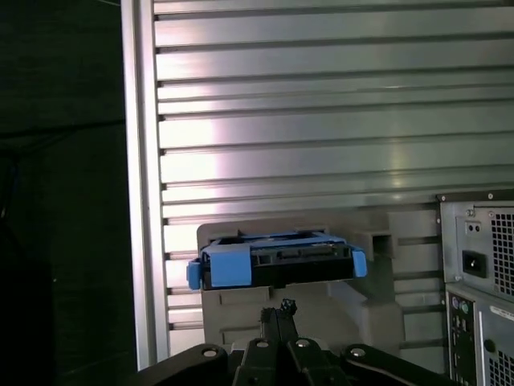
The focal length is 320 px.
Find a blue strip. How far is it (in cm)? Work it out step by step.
Pixel: (193, 273)
Edges: (193, 260), (193, 289)
Apparent size = 289 - 260 = 29 px
True size: about 1.8 cm
Distance from the camera = focal length * true size / apparent size = 320 * 1.8 / 29 = 19.9 cm
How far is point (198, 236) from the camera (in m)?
0.356
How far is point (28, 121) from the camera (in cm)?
117.5
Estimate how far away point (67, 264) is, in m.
1.159
